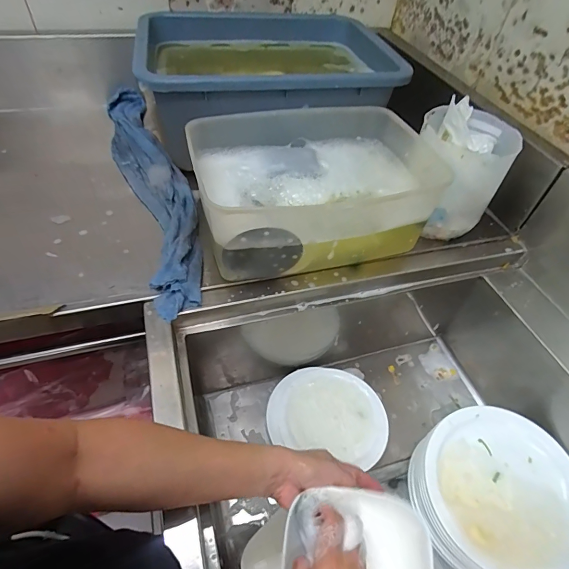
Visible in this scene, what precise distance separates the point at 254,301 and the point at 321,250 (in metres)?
0.128

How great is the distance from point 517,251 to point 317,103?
448 mm

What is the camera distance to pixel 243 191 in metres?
0.581

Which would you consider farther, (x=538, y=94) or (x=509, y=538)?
(x=538, y=94)

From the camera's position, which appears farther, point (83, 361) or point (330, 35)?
point (330, 35)

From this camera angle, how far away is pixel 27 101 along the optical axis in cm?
90.5

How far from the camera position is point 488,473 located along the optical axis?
57.0 centimetres

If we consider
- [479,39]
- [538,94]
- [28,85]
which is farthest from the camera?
[28,85]

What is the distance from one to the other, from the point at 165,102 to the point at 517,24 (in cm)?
65.8

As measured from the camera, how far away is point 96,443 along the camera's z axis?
1.015 ft

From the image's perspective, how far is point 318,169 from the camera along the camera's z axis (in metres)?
0.628

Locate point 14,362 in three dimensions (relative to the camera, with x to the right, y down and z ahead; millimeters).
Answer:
(-450, 130, 619)

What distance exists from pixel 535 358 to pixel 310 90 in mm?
655

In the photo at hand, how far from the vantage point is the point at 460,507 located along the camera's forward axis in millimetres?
546

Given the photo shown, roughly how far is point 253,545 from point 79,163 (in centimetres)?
99.1

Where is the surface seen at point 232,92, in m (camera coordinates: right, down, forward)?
(-0.087, -0.324, 0.629)

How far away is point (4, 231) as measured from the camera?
63.8 cm

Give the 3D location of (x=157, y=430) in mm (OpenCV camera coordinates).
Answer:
(-116, 134, 340)

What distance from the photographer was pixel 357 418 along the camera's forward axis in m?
0.663

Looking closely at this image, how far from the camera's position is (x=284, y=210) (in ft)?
1.530

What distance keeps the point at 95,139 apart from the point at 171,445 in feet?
3.038

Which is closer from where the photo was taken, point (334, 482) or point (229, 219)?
point (334, 482)

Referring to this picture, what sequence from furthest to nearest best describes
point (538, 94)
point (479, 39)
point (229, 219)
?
point (479, 39) → point (538, 94) → point (229, 219)
